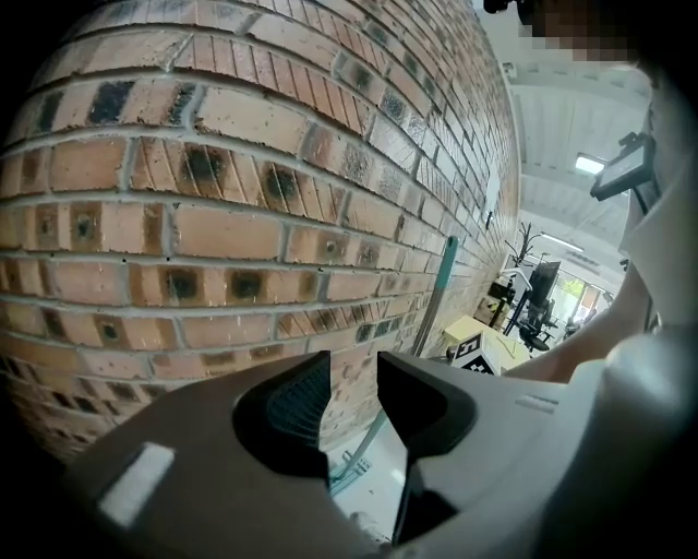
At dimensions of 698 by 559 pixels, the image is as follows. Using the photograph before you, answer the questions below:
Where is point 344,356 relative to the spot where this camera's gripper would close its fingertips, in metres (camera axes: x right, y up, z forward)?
(-0.025, -0.134, 0.241)

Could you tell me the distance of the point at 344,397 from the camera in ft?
1.490

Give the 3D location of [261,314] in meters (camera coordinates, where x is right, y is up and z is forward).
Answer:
(-0.119, -0.054, 0.198)

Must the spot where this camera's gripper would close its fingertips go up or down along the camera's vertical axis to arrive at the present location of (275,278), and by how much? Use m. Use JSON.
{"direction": "up", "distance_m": 0.048}

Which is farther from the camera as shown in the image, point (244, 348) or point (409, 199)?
point (409, 199)

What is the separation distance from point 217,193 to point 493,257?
74.25 inches

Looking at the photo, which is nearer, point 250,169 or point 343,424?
point 250,169

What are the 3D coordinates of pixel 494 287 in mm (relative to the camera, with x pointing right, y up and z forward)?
(2321, -216, 2165)

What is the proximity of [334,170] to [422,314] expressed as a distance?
1.757 feet

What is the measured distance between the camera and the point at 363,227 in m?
0.245

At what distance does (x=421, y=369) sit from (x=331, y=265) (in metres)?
0.191

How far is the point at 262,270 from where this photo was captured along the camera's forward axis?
0.588 feet

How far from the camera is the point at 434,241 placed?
0.402m

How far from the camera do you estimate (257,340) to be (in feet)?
0.679

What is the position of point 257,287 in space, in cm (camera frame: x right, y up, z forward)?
(-11.3, -1.6, 18.3)

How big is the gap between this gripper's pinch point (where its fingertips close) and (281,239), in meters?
0.147

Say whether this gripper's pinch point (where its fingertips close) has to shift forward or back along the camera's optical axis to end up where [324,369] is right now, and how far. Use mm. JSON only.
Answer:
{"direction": "back", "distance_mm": 20}

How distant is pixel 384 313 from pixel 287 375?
0.338m

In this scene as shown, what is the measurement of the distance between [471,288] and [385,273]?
1.049 m

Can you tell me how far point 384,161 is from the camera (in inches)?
8.60

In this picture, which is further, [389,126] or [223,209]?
[389,126]

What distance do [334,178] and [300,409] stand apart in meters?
0.222

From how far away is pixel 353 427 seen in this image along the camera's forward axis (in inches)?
28.59

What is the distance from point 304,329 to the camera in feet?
0.828

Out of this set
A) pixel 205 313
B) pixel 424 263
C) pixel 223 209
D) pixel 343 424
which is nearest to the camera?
pixel 223 209

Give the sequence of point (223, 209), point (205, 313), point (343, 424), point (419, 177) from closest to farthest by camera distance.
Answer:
point (223, 209), point (205, 313), point (419, 177), point (343, 424)

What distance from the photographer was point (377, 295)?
334mm
